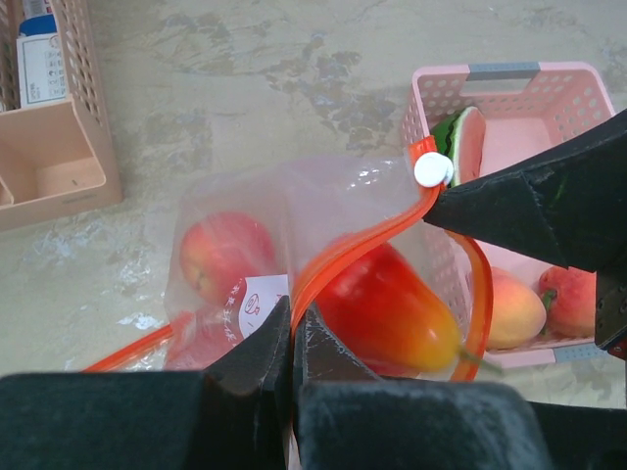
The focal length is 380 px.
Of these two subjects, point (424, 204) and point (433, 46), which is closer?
point (424, 204)

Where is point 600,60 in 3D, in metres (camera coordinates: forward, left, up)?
(0.523, -0.391, 0.247)

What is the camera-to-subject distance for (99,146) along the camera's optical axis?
1.209 ft

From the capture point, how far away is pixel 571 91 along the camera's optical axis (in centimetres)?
42.6

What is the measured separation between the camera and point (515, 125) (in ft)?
1.542

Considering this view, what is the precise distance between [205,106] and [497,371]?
429 mm

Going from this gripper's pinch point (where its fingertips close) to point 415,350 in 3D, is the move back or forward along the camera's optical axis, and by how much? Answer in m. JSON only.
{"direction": "forward", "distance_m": 0.020}

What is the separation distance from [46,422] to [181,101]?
469 millimetres

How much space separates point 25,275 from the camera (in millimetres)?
369

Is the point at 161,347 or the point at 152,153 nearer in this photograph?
the point at 161,347

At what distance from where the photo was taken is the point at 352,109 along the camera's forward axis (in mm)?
461

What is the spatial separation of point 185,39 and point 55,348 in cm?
38.0

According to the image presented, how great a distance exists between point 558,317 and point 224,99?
42.9cm

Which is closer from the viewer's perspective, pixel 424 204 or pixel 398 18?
pixel 424 204

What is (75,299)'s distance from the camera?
14.42 inches

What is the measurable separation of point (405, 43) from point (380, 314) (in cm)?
45.1

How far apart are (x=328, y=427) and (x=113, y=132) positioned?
474mm

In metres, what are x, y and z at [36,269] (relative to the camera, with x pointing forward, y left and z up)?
(0.372, 0.278, -0.031)

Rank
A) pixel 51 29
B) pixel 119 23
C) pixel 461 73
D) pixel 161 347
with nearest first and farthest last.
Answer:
pixel 161 347, pixel 461 73, pixel 51 29, pixel 119 23

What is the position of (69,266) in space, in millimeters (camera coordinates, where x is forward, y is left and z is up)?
(375, 248, -28)

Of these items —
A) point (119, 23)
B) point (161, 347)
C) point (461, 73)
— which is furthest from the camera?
point (119, 23)

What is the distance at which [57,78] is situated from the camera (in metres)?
0.392

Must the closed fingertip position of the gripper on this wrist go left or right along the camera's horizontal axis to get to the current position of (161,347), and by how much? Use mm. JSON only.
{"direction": "left", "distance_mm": 141}

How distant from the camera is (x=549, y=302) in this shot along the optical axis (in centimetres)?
38.0

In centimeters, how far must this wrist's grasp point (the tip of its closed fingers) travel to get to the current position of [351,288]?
3.2

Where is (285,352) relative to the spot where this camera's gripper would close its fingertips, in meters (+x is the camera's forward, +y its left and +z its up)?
(-0.053, 0.000, -0.004)

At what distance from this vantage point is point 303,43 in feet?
1.596
